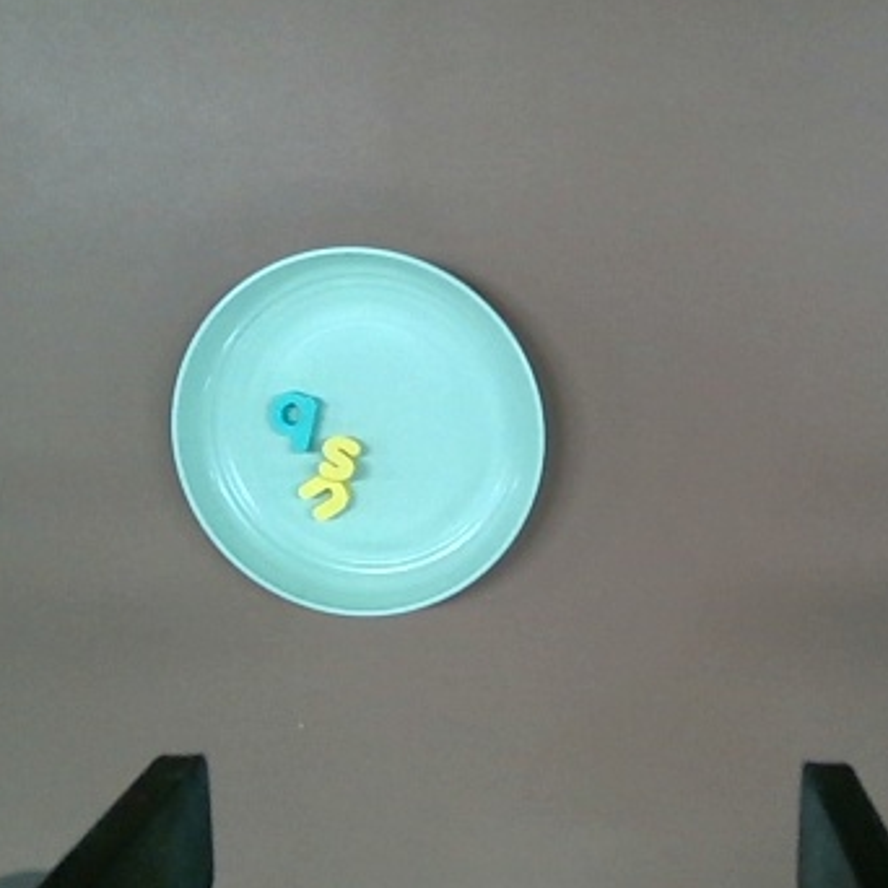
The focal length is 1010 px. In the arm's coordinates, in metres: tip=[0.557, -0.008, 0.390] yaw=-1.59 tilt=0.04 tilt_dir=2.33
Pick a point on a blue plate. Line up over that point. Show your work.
Blue plate: at (414, 370)
Going straight down, the gripper lands at: (576, 423)
Error right in the image: about -0.088 m
Error up in the image: about 0.030 m
Image right, in the arm's axes = (cos(yaw), sin(yaw)) = (cos(-1.59), sin(-1.59)) = (-0.019, -1.000)
Image up, in the arm's axes = (-sin(yaw), cos(yaw)) = (1.000, -0.019)
Move = error right * image right + error up * image up = -0.088 * (-0.019, -1.000) + 0.030 * (1.000, -0.019) = (0.032, 0.087) m
Goal = tip + move = (0.557, -0.008) + (0.032, 0.087) = (0.589, 0.079) m
Distance to move = sqrt(0.032^2 + 0.087^2) = 0.093 m
Lined up to begin with (within 0.02 m)? 0.093 >= 0.02, so no
